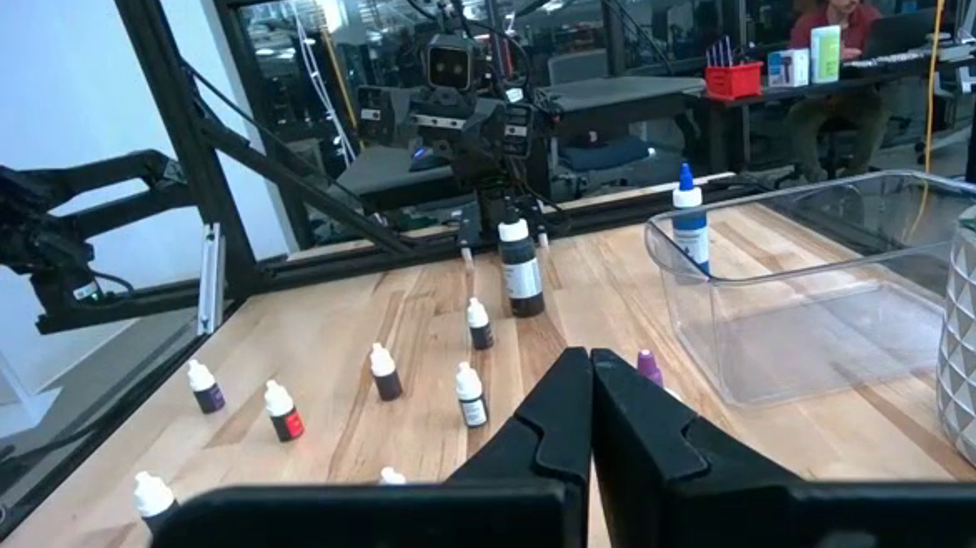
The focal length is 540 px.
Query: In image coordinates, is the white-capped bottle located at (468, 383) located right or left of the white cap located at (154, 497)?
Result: Right
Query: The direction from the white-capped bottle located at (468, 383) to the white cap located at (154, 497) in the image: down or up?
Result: Down
